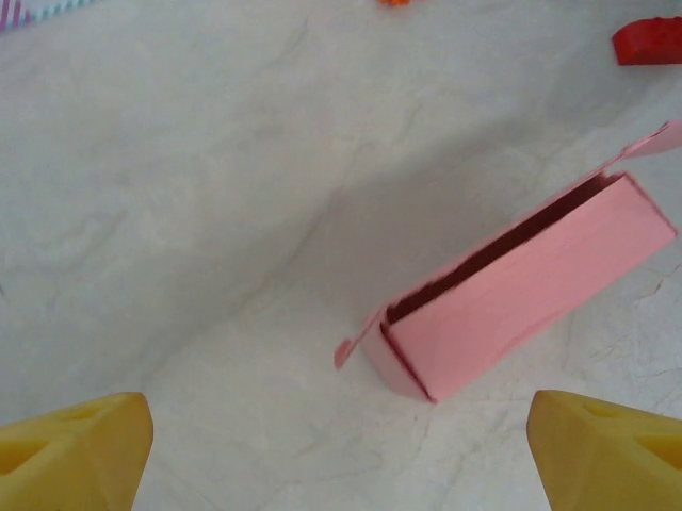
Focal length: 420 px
<question>Looking at this frame, how far are the fingertips from the plain pink thin-cardboard paper box at <439, 335>?
(A) 29.9 cm
(B) 17.7 cm
(C) 10.5 cm
(D) 6.3 cm</question>
<answer>(C) 10.5 cm</answer>
<question>Looking at this frame, how far are the fingertips from the small red block at <647, 42>?
(A) 23.0 cm
(B) 42.4 cm</question>
<answer>(B) 42.4 cm</answer>
